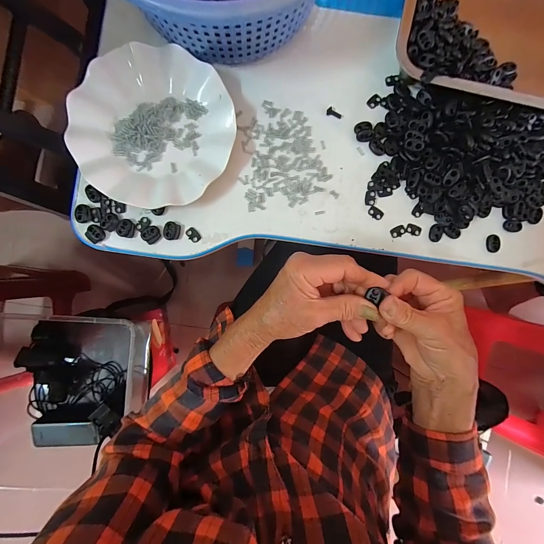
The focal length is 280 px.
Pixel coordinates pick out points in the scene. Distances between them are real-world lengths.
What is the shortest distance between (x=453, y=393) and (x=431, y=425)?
4.9 centimetres

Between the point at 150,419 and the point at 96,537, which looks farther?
the point at 150,419

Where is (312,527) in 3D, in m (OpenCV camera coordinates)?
(0.037, 0.235, 0.259)

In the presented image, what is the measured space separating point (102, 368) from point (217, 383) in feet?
1.547

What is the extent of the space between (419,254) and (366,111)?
0.190m

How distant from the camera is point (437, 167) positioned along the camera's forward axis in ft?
1.081

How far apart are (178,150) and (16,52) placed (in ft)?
1.033

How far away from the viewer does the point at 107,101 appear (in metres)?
0.333

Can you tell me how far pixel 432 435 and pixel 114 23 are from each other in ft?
1.961

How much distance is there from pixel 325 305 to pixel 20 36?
57.8cm

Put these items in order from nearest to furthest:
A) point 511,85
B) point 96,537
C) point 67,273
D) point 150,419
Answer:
point 96,537 → point 150,419 → point 511,85 → point 67,273

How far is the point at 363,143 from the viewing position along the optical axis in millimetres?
348

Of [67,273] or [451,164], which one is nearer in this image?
[451,164]

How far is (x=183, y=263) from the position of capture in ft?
3.295

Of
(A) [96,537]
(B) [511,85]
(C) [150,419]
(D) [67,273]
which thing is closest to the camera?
(A) [96,537]

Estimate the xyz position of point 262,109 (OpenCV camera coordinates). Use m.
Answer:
(-0.012, -0.203, 0.349)

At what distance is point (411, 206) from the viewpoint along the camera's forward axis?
349 millimetres

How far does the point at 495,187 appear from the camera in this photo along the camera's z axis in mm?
324

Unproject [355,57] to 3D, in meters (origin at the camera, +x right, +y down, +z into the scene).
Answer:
(0.107, -0.275, 0.358)

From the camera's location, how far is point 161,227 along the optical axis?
33.6 centimetres

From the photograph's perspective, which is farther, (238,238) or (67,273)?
(67,273)

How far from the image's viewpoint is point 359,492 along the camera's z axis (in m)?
0.333

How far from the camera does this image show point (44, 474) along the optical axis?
801mm
